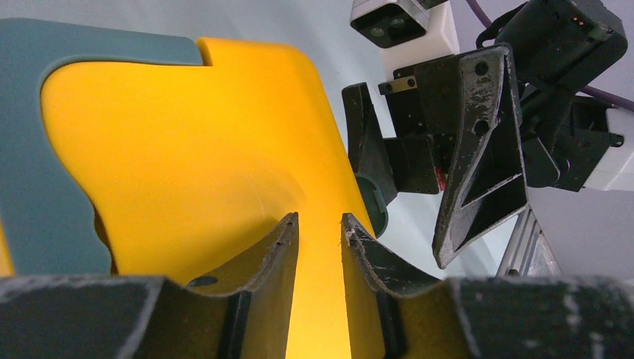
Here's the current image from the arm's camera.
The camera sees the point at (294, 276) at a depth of 6in.
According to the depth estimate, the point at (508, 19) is 10in from the camera.
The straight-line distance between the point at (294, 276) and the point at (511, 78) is 6in.
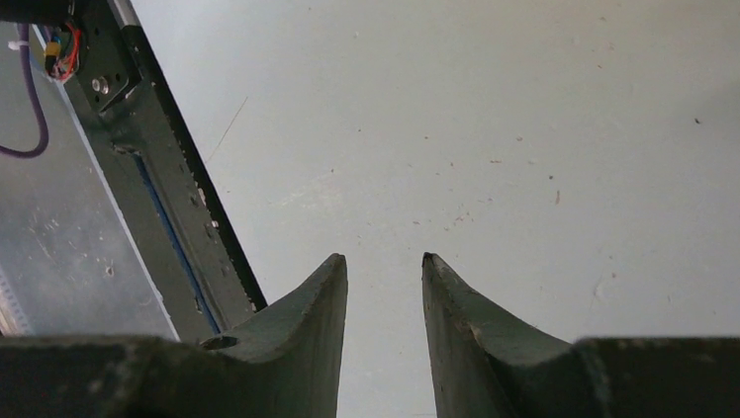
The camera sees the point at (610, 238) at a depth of 8in.
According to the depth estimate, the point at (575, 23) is 8in from the camera.
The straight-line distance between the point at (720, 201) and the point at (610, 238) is 2in.
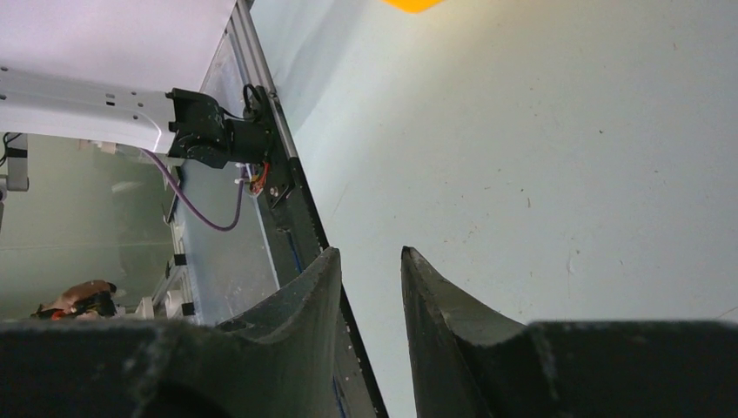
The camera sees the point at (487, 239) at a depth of 12in.
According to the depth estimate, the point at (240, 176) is 26in from the camera.
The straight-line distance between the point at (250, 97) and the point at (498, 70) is 18in.
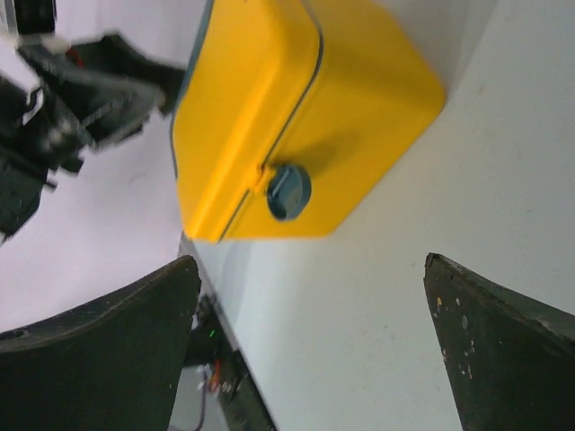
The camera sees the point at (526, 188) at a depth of 9in.
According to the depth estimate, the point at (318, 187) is 13in from the camera.
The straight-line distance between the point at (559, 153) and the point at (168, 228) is 31in.
